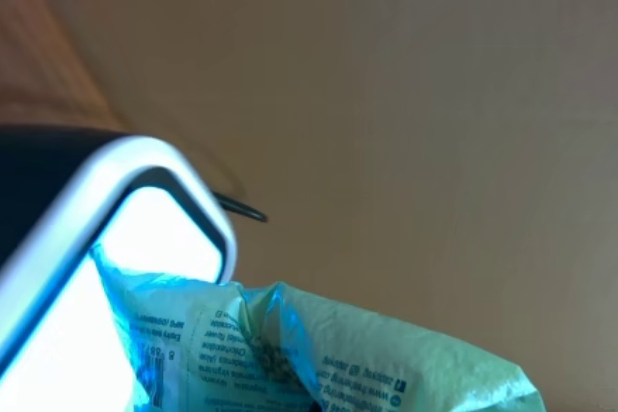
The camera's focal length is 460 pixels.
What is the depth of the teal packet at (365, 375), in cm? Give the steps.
Real span ≈ 8.6 cm
Edges: (137, 375), (524, 375)
Span in the image = 524 − 137 = 387 px
Depth = focal length × real span / span in the image = 460 × 8.6 / 387 = 10.2 cm
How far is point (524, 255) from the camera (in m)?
0.323
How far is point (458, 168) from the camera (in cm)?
26.1
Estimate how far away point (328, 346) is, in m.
0.086
